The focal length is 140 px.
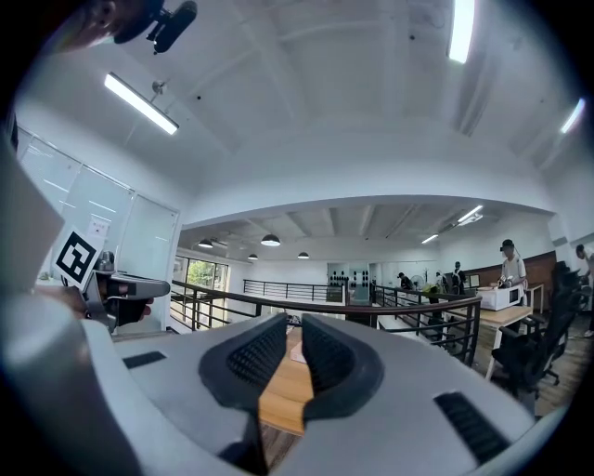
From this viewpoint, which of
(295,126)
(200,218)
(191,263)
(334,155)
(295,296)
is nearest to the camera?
(334,155)

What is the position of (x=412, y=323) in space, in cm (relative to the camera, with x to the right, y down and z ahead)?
(258.0, 177.6, 234.6)

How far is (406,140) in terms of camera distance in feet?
4.509

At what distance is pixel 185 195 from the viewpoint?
2.391m

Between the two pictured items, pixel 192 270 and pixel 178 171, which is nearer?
pixel 178 171

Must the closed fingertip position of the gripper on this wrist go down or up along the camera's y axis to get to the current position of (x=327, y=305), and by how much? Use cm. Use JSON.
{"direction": "down", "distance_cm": 56.4}

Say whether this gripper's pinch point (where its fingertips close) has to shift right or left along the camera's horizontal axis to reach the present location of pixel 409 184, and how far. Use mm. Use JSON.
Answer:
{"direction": "right", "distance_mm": 1266}

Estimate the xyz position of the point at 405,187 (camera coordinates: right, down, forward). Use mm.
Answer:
(1193, -629, 1259)

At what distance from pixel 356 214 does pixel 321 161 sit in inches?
148.43

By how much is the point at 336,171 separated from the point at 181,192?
2.957 metres

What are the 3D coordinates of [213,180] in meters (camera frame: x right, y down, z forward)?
(-1.704, -1.291, 2.462)

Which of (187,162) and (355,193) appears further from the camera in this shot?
(187,162)

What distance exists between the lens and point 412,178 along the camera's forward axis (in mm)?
1249

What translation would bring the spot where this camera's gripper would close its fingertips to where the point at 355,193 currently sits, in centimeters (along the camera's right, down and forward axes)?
(65.7, -60.8, 132.1)

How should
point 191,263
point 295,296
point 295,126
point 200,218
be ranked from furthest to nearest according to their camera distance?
point 295,296 → point 191,263 → point 200,218 → point 295,126

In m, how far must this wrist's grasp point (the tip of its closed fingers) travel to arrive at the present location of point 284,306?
1.473

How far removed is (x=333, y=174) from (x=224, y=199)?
1765mm

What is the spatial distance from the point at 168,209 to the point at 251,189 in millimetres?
1800

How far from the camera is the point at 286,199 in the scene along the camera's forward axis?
1702 mm

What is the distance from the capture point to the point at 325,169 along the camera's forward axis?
1.642 meters

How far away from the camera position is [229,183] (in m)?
2.220

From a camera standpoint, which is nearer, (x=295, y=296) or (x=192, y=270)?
(x=192, y=270)

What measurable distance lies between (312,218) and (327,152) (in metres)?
3.855

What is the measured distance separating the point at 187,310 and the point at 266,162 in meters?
6.620

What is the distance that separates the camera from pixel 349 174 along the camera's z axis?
1.516 metres

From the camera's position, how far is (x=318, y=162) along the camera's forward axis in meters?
1.708

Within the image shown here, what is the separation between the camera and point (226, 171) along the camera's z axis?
2.362 m
